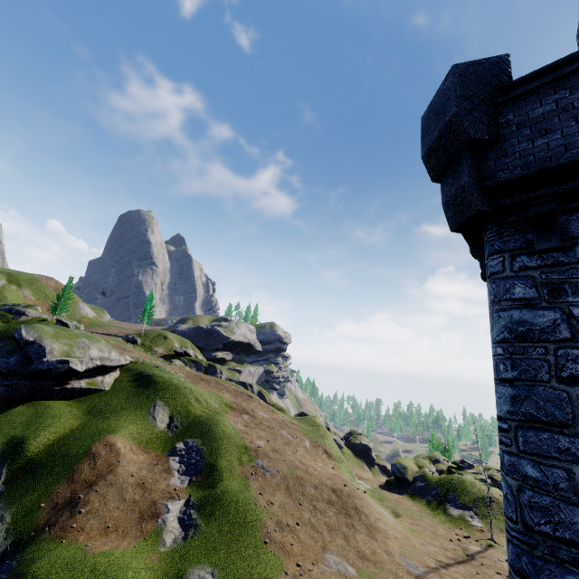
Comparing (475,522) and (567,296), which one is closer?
(567,296)

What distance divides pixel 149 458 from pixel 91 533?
25.4 feet

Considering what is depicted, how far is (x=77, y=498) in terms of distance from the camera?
20203mm

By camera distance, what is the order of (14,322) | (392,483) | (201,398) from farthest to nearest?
1. (14,322)
2. (392,483)
3. (201,398)

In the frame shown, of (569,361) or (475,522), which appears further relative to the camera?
(475,522)

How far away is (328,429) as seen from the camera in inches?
2120

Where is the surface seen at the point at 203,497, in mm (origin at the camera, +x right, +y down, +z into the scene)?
(-6402, 15386, 21453)

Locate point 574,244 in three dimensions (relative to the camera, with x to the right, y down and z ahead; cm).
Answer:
(455, -72, 463)

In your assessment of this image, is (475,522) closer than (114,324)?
Yes

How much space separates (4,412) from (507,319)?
38.9 metres

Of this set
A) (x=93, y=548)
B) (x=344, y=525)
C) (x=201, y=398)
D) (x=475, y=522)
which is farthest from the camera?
(x=201, y=398)

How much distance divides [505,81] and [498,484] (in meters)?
51.5

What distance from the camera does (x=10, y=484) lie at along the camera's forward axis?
21219 mm

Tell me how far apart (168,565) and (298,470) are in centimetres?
1232

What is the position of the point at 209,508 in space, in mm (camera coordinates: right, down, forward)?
(-5605, 15358, 20266)

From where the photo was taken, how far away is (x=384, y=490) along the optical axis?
35.4m

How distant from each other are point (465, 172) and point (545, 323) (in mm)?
2981

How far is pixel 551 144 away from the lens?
4797 millimetres

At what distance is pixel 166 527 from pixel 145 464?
6873 millimetres

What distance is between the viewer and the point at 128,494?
21219mm

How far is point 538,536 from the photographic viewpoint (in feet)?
13.3

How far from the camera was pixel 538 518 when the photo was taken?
409 cm

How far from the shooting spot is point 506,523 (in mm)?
4535
